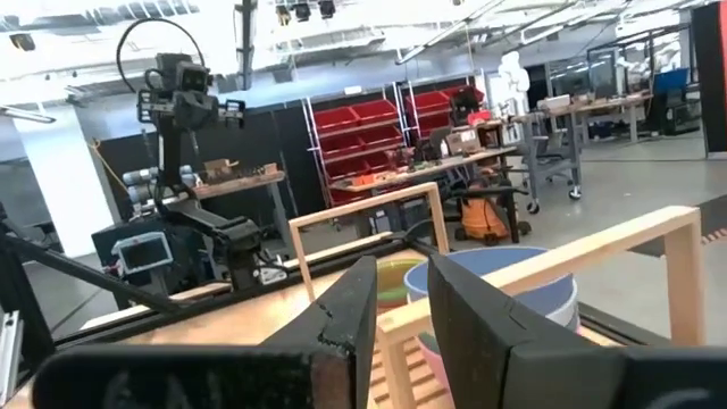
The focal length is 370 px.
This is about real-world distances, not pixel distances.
**Length of the straight line joining point x=568, y=174 and point x=454, y=235? Use a full sentence.**
The distance of point x=568, y=174 from point x=454, y=235 is about 1.99 metres.

**Please tell me the depth of point x=76, y=310 as seen from the camera. Use a full sentence.**
From the viewpoint of this photo, point x=76, y=310 is 3.10 metres away.

**Need depth of point x=28, y=126 from the camera. Use a full sentence.**
The camera is separated from point x=28, y=126 by 4.17 metres.

**Is point x=454, y=235 nearer the camera than point x=568, y=174, or is it the reverse? Use a full sentence.**
Of point x=454, y=235 and point x=568, y=174, the one in front from the camera's view is point x=454, y=235.

